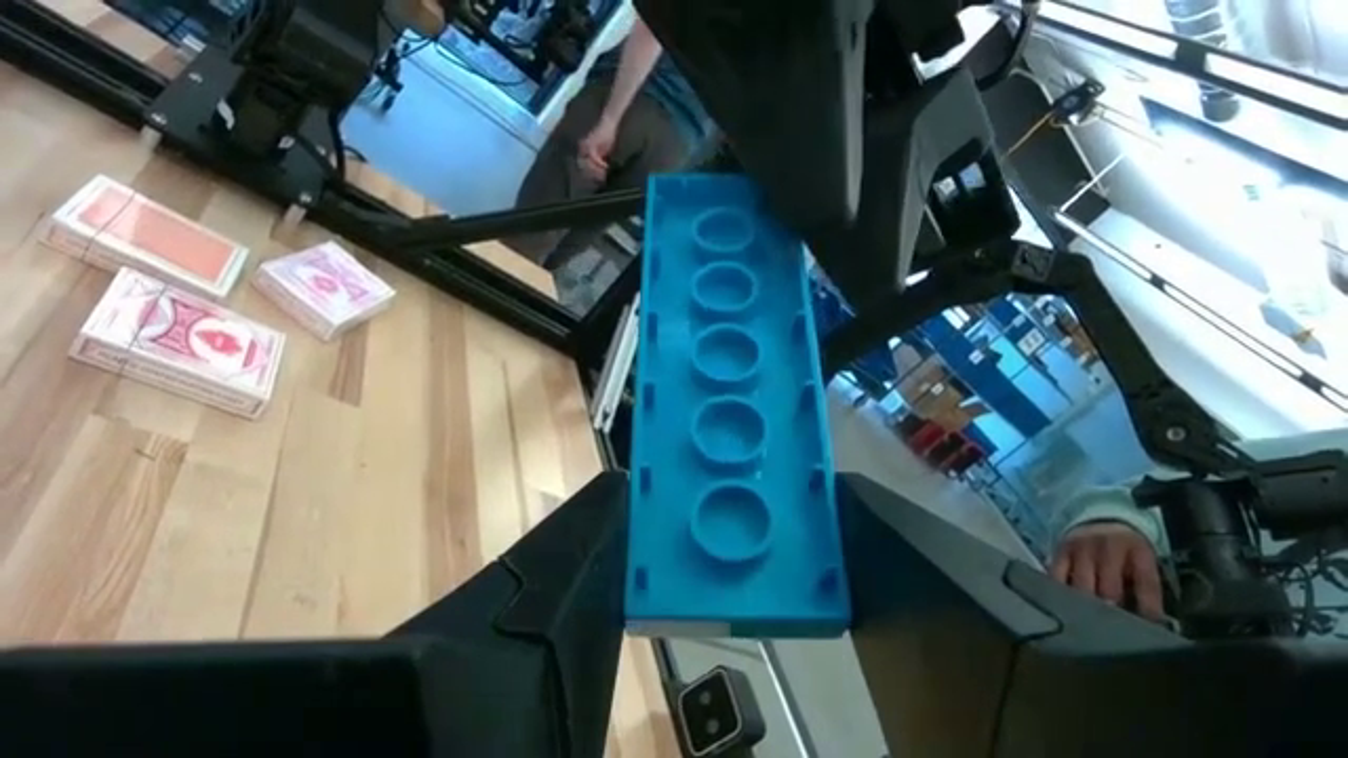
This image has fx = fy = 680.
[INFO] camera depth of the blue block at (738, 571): 10.3cm
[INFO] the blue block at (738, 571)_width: 3.2cm
